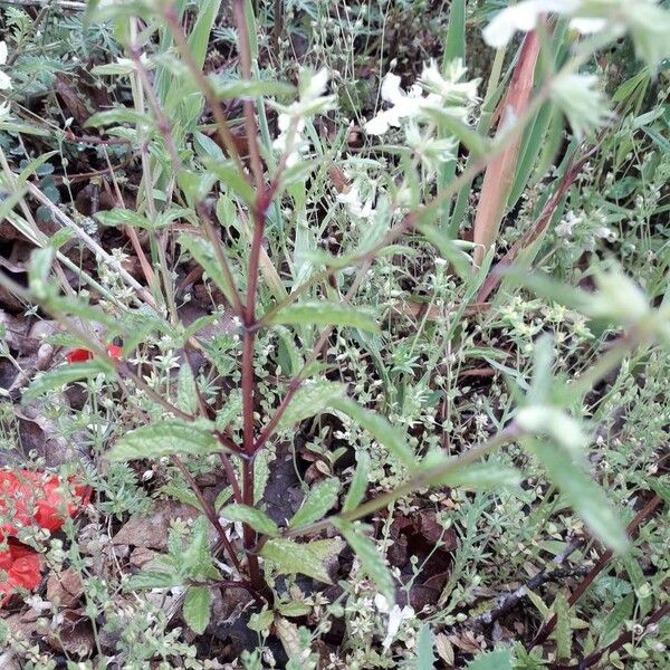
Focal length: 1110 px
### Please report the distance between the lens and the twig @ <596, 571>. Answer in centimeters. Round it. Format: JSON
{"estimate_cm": 57}

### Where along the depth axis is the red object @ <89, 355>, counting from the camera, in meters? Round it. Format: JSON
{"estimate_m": 0.64}

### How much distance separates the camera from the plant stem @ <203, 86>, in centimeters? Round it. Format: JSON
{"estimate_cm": 39}

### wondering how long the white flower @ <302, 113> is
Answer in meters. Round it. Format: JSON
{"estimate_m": 0.04}

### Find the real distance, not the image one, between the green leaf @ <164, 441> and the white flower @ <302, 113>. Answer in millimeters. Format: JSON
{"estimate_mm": 144}

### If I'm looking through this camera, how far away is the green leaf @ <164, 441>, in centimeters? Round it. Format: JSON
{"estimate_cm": 45}

